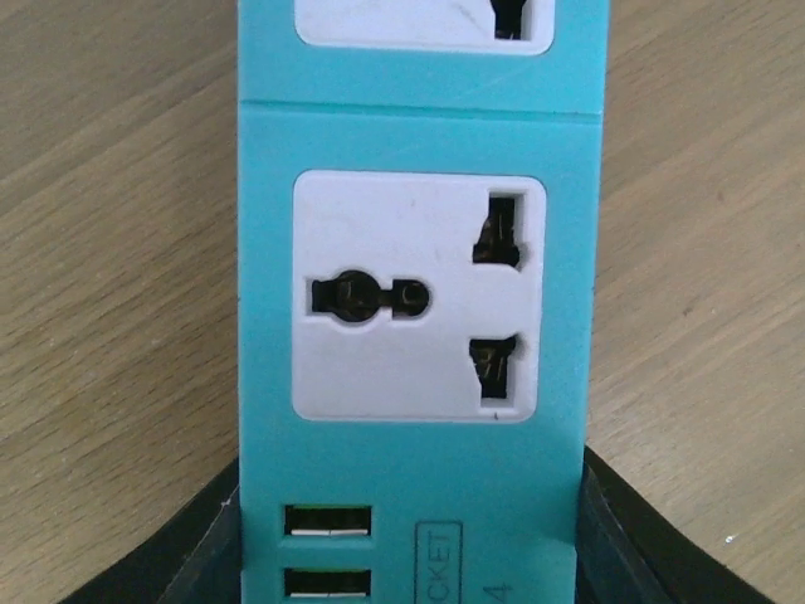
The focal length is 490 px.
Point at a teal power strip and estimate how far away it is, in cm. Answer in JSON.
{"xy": [418, 188], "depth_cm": 7.4}
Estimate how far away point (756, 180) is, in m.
0.10
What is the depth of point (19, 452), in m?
0.10
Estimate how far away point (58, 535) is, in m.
0.10
